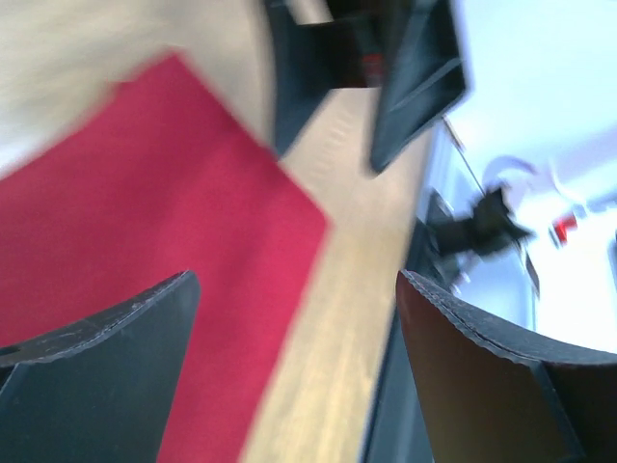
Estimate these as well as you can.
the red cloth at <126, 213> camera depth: 25.5 centimetres
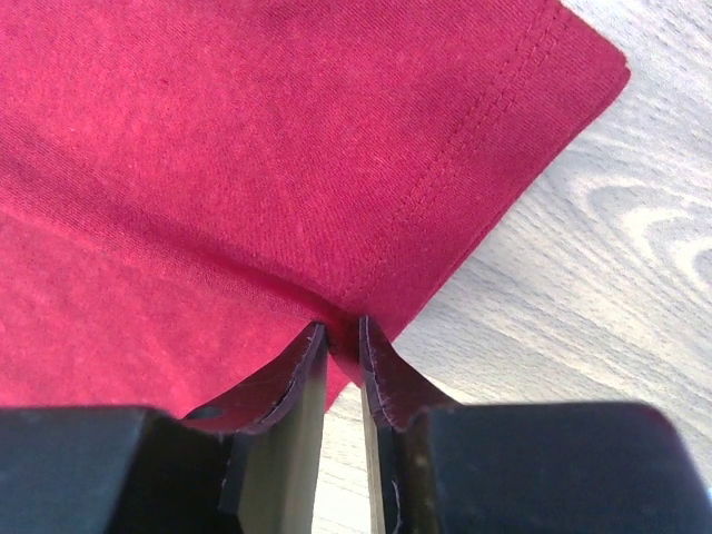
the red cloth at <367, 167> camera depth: 12.9 centimetres
